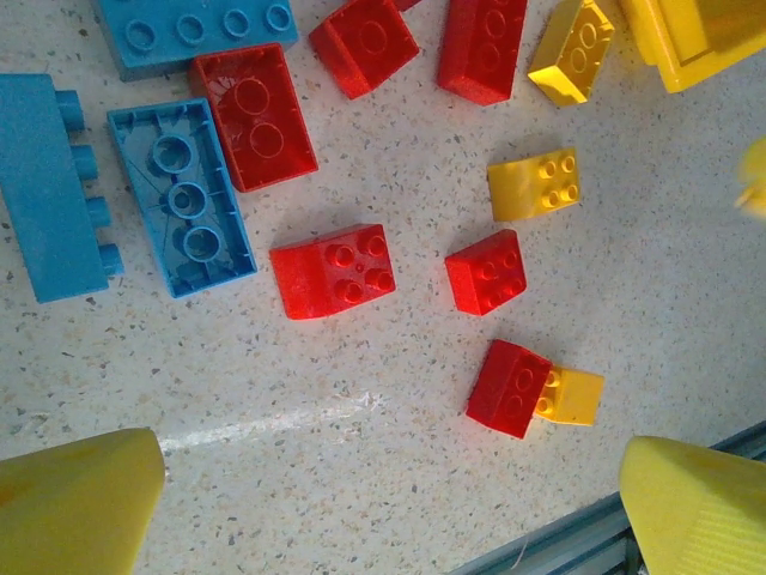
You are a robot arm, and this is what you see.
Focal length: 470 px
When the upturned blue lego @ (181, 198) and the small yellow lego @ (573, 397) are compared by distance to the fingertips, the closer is the upturned blue lego.
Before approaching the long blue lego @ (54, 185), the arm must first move 3.9 inches left and 1.5 inches up.
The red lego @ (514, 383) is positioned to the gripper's right.
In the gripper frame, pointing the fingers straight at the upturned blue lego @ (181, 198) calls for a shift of 3.0 inches left and 1.0 inches up.
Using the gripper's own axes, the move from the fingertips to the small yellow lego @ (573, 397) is 4.3 inches right, 4.3 inches down and 5.8 inches forward.
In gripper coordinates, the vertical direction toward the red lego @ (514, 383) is down.
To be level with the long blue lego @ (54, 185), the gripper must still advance 2.5 inches.
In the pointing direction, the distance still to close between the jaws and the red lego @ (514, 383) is 5.5 inches.
